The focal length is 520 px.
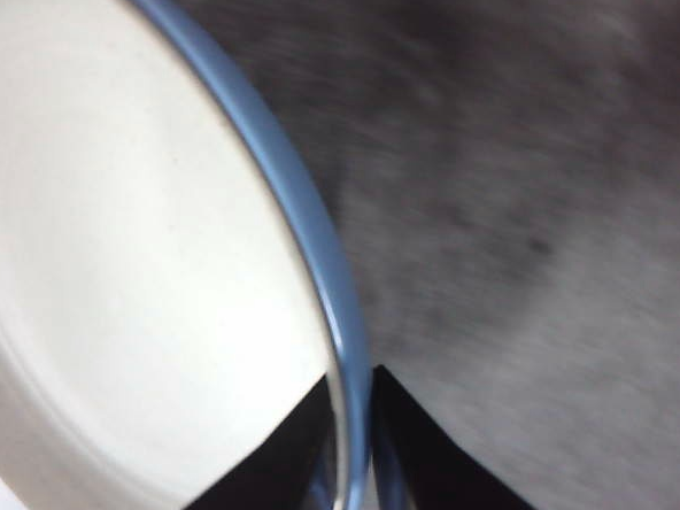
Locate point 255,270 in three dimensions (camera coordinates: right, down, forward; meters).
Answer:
(-0.023, 0.004, 0.139)

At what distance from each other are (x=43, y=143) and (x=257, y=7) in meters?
0.080

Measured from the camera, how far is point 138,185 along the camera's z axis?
0.150 meters

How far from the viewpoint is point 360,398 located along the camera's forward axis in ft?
0.315

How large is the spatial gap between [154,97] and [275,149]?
1.94 inches

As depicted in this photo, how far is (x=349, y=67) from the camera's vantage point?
163mm

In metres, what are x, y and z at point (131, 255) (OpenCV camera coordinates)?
(-0.065, 0.000, 0.165)

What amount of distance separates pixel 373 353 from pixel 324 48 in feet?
0.363

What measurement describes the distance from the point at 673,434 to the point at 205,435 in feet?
0.486

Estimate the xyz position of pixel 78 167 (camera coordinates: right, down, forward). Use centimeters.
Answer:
(-7.9, -2.6, 16.0)

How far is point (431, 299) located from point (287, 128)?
7.8 cm

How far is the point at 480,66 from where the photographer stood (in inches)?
5.65

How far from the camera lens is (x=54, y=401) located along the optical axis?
0.220m

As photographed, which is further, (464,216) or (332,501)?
(464,216)

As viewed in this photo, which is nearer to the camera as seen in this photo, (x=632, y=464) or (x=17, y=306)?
(x=632, y=464)

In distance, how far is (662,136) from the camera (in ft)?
0.417

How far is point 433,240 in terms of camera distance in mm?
170

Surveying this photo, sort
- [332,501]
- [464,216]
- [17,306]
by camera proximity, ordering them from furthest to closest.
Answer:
[17,306]
[464,216]
[332,501]

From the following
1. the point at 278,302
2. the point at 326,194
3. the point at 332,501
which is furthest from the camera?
the point at 326,194

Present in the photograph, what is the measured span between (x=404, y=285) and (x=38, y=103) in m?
0.126

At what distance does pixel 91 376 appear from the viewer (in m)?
0.204

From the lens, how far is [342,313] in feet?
0.301

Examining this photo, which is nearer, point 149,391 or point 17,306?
point 149,391
